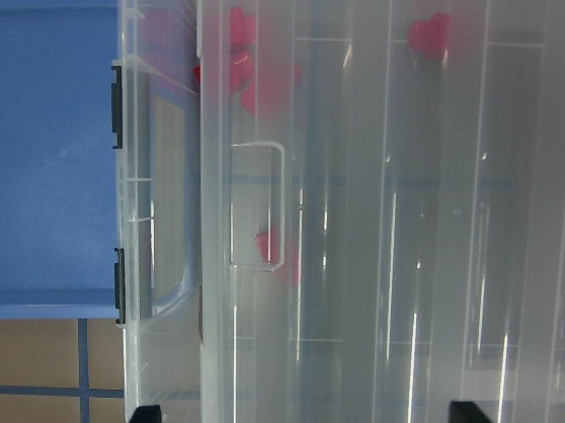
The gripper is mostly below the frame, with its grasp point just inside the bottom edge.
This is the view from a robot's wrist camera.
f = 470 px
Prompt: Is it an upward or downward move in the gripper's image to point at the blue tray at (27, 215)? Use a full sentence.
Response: To point right at the blue tray at (27, 215), the image-frame shift for the gripper is up.

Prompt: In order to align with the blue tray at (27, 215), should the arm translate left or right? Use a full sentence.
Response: The side of the gripper that the blue tray at (27, 215) is on is the left.

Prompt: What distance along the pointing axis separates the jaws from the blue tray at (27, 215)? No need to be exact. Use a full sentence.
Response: Only counting the approach direction, the blue tray at (27, 215) is forward of the fingertip plane by 33cm.

